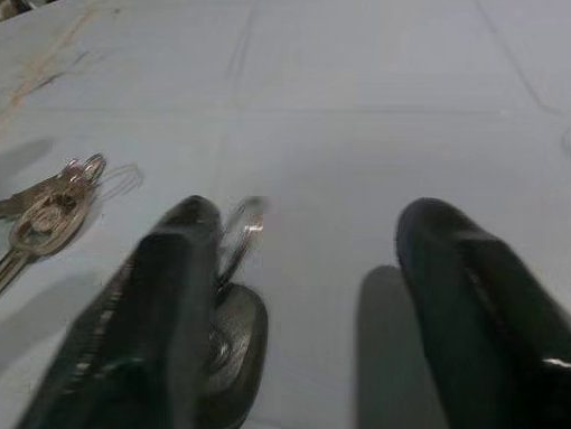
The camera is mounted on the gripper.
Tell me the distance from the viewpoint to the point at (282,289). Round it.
Approximately 12 centimetres.

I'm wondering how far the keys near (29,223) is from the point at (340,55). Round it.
They're about 14 centimetres apart.

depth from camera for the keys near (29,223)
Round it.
Maybe 15 centimetres.

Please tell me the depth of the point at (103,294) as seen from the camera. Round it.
About 7 centimetres from the camera.

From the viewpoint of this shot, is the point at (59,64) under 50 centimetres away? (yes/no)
Yes.

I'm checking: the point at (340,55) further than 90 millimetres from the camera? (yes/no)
Yes.

